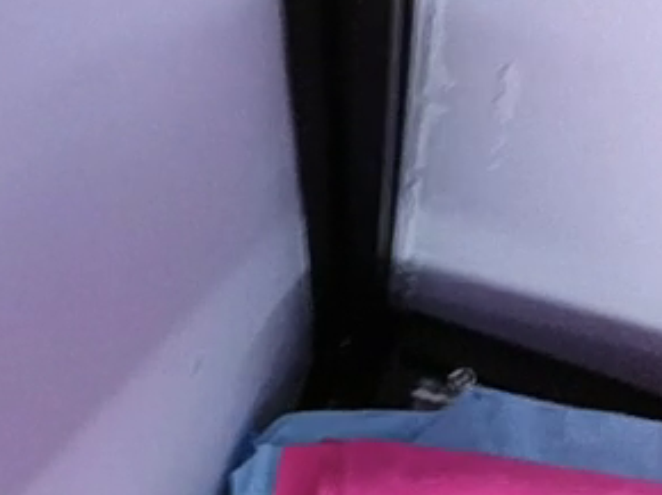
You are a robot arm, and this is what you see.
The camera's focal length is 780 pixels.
Need depth of the surface at column 549, row 388 from the camera. (Unit: meters) No need to be exact. Reply in plain English.
Roughly 0.35m from the viewpoint.
Need depth of the folded light blue shirt at column 526, row 436 from the camera. (Unit: meters) No need to be exact. Reply in plain English.
Roughly 0.28m from the viewpoint.
Need depth of the black corner post at column 334, row 85 from the camera. (Unit: meters) No need to be exact. Reply in plain English.
Roughly 0.22m from the viewpoint.
